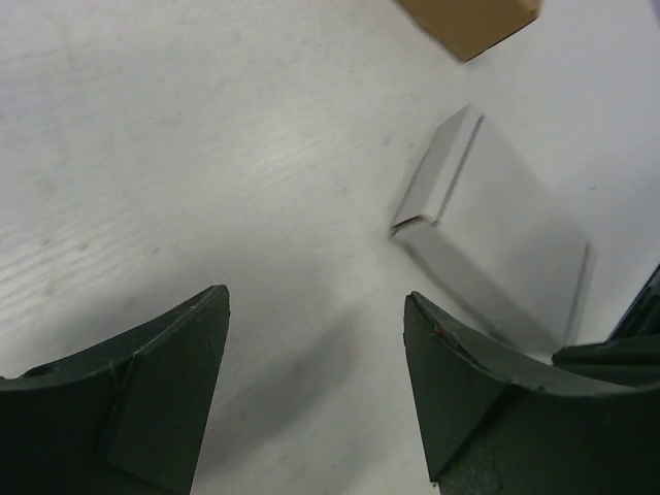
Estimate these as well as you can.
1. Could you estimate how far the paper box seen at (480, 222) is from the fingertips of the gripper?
100 millimeters
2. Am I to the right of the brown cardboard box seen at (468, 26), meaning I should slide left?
nope
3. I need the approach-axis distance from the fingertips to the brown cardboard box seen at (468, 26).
165 millimeters
